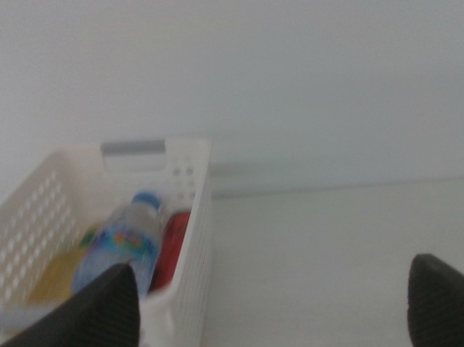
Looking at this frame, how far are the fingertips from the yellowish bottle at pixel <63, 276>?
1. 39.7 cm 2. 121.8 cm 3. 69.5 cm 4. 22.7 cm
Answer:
1
